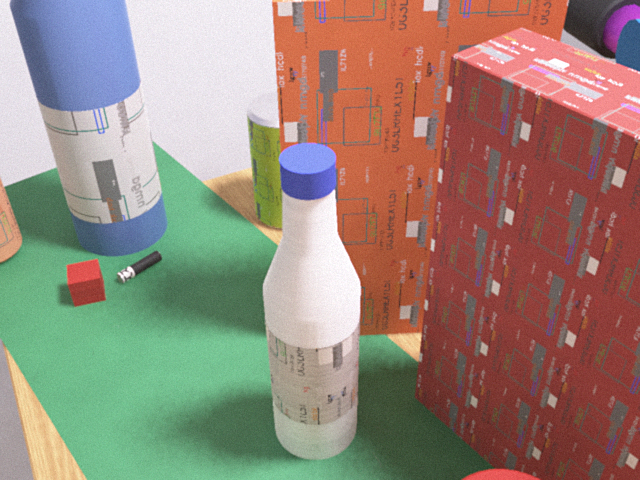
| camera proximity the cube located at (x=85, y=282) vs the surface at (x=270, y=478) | the surface at (x=270, y=478) |
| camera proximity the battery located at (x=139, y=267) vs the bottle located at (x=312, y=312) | the bottle |
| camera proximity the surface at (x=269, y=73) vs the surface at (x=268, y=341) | the surface at (x=268, y=341) |
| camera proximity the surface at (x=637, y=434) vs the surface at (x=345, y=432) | the surface at (x=637, y=434) |
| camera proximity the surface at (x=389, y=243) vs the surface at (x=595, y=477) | the surface at (x=595, y=477) |
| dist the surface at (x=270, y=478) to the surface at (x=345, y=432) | 60 millimetres |
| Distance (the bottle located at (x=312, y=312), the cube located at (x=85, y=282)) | 281 millimetres |
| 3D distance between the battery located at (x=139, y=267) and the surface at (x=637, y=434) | 441 millimetres |
